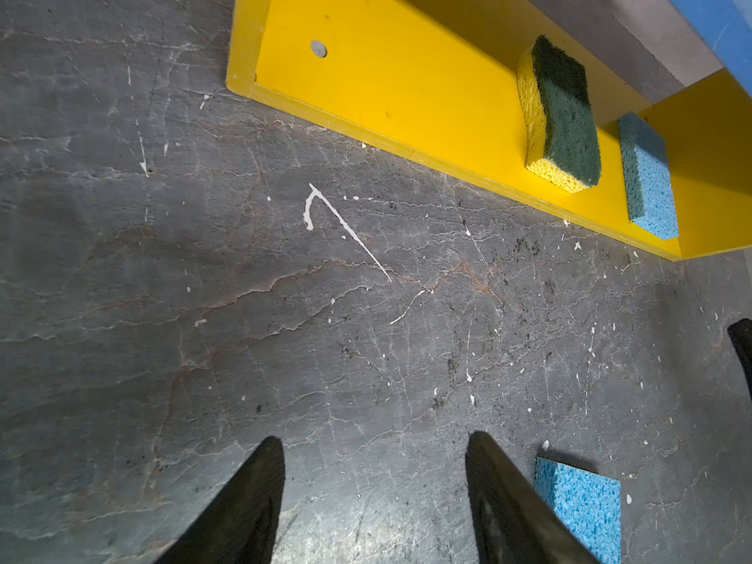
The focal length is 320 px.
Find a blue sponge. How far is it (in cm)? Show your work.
Position in the image: (648, 183)
Edges: (639, 117), (655, 235)
Apparent span = sqrt((655 - 639)**2 + (235 - 117)**2) = 119 px
Actual span ~ 12.5 cm
Depth = focal length * actual span / apparent span = 320 * 12.5 / 119 = 33.6 cm
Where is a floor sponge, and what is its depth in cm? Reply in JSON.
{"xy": [565, 159], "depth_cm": 25.3}
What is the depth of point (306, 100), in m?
0.176
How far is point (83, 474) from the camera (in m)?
0.117
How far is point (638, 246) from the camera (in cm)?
35.7
